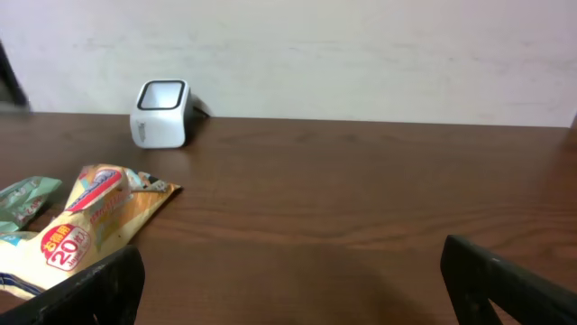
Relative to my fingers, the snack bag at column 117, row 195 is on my left.
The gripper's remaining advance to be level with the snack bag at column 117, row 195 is 7.6 inches.
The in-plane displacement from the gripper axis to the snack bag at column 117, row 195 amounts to 7.1 inches to the left and 3.5 inches down.
